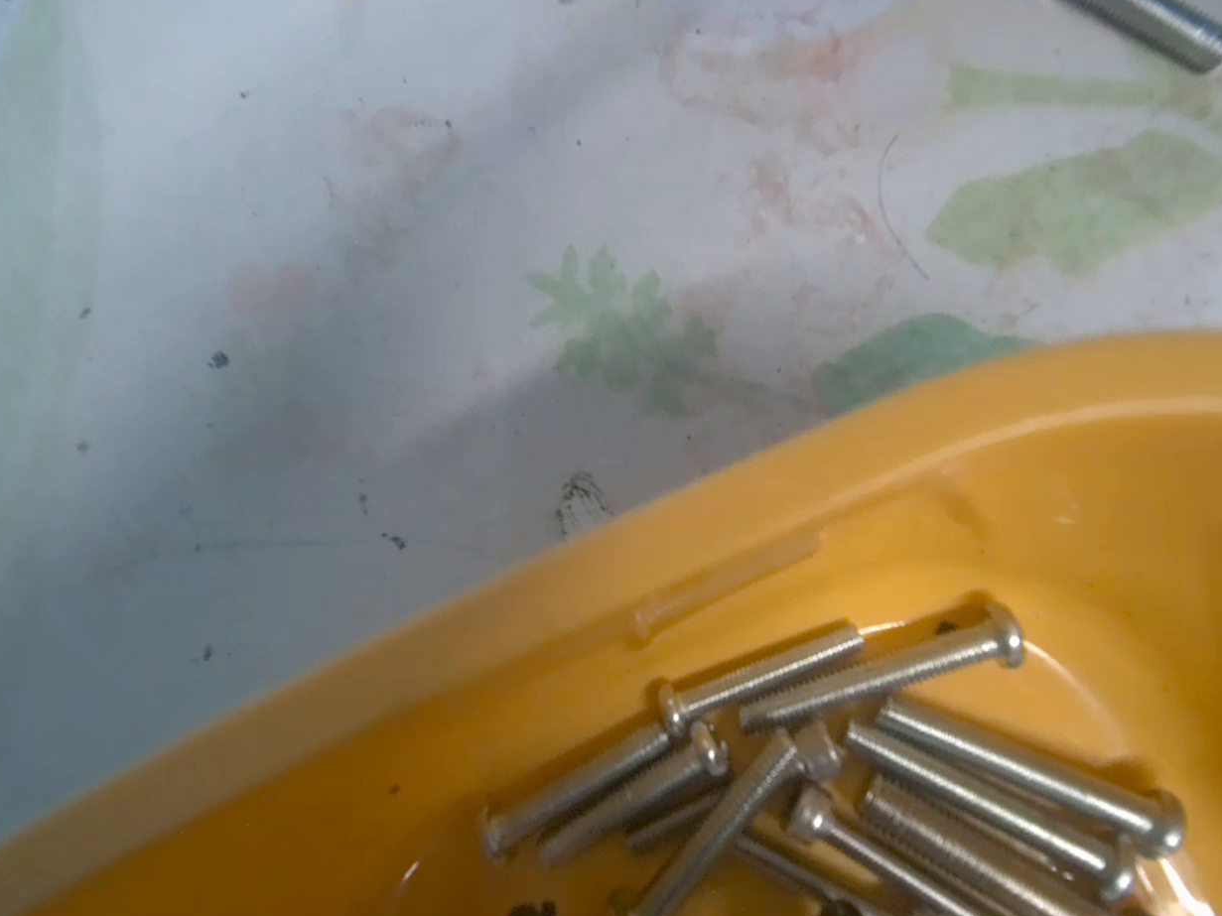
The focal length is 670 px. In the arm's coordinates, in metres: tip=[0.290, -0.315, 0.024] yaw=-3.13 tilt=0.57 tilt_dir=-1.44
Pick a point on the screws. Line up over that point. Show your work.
Screws: at (818, 813)
Spot straight below the gripper: (683, 899)
Error right in the image: about 0.020 m
Error up in the image: about 0.012 m
Image right, in the arm's axes = (cos(yaw), sin(yaw)) = (cos(-3.13), sin(-3.13)) = (-1.000, -0.012)
Image up, in the arm's axes = (-sin(yaw), cos(yaw)) = (0.012, -1.000)
Move = error right * image right + error up * image up = 0.020 * (-1.000, -0.012) + 0.012 * (0.012, -1.000) = (-0.020, -0.012) m
New position = tip + move = (0.290, -0.315) + (-0.020, -0.012) = (0.270, -0.327) m
Length of the move = sqrt((-0.020)^2 + (-0.012)^2) = 0.023 m
Lined up before the move (within 0.02 m)? 0.023 >= 0.02, so no
